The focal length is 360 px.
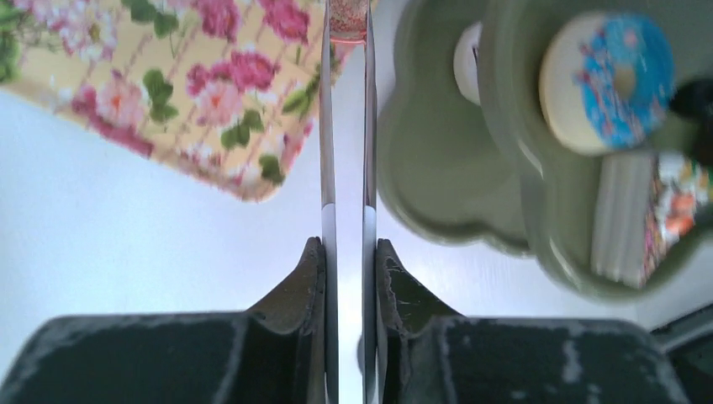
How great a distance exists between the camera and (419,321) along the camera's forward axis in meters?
0.069

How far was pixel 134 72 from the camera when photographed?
25.0 cm

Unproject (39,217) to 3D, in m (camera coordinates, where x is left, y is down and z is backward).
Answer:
(0.224, 0.010, -0.251)

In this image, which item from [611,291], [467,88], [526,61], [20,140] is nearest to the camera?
[526,61]

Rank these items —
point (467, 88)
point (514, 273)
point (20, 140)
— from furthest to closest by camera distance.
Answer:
point (514, 273) → point (467, 88) → point (20, 140)

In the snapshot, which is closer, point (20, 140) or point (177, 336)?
point (177, 336)

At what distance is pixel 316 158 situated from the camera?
0.983 feet

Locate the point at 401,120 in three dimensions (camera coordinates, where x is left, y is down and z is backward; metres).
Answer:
(-0.036, -0.069, -0.305)

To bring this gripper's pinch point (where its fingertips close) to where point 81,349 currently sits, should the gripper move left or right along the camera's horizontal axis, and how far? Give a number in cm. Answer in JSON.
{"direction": "left", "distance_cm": 2.3}

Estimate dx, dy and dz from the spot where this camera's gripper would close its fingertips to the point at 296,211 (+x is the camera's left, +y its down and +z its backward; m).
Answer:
(0.050, -0.011, -0.152)

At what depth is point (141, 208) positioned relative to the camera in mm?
269

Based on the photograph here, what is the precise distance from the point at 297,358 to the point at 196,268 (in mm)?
269

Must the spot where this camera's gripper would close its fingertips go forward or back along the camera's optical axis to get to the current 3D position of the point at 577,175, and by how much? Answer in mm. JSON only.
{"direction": "forward", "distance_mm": 49}

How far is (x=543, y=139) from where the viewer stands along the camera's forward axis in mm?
190

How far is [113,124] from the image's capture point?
9.88 inches

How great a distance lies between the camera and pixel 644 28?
173mm

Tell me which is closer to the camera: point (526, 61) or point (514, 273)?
point (526, 61)

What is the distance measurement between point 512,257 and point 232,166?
0.286 metres

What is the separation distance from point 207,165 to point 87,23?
0.386 ft

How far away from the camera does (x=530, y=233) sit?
8.03 inches

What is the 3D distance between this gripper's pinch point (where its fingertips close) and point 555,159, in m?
0.122

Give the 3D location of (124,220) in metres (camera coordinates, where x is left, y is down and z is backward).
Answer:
(0.174, 0.013, -0.267)

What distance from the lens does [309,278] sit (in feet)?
0.327

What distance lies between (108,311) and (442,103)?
31.8cm

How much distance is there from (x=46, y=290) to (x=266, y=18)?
256mm

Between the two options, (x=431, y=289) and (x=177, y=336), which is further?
(x=431, y=289)

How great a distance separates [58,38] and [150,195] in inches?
4.56
